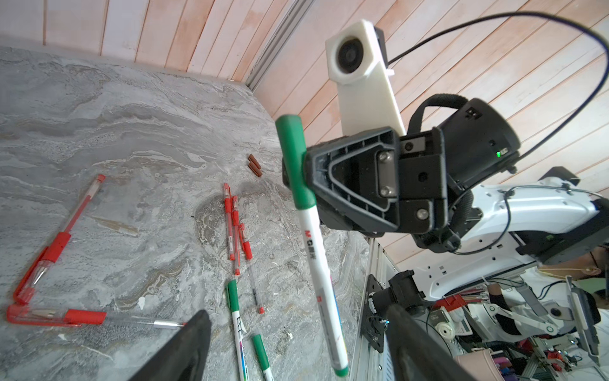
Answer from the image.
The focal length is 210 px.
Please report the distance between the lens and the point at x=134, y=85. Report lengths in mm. Roughly 408 millimetres.
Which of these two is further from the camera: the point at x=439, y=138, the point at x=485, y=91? The point at x=485, y=91 is farther.
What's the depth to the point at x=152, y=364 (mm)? The point at x=152, y=364 sits about 65 millimetres away.
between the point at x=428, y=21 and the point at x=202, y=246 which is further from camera The point at x=428, y=21 lies farther out.
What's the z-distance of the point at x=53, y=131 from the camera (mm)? I'd say 274 millimetres.
